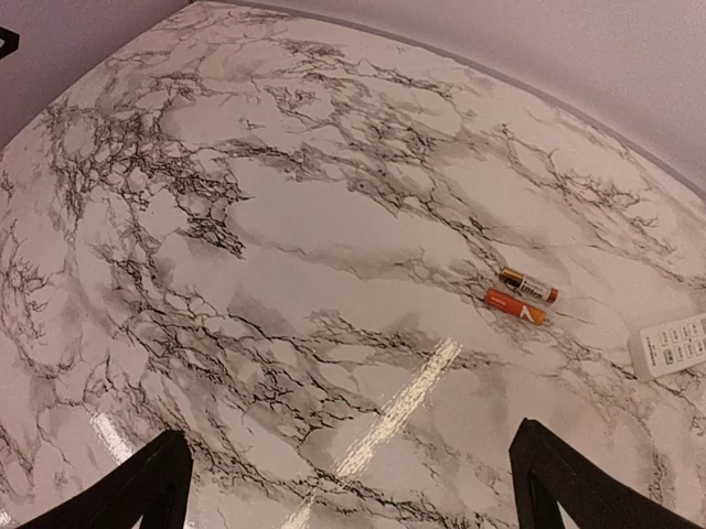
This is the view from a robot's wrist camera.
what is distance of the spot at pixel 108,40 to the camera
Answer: approx. 55.2 cm
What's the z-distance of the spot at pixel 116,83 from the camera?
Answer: approx. 46.1 cm
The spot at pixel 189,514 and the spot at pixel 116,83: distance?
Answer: approx. 56.5 cm
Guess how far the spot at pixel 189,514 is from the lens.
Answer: approx. 19.3 cm
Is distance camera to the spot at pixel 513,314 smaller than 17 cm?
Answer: no
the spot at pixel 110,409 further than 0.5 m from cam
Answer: no
